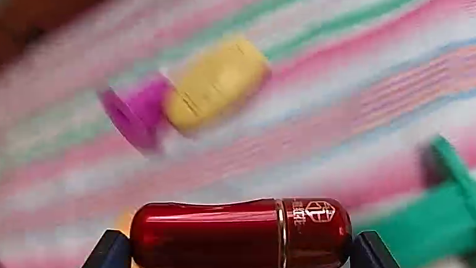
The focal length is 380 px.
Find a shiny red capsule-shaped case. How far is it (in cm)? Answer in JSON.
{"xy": [267, 235], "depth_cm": 11.5}
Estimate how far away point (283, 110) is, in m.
0.272
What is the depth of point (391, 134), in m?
0.228
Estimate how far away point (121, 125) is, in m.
0.306
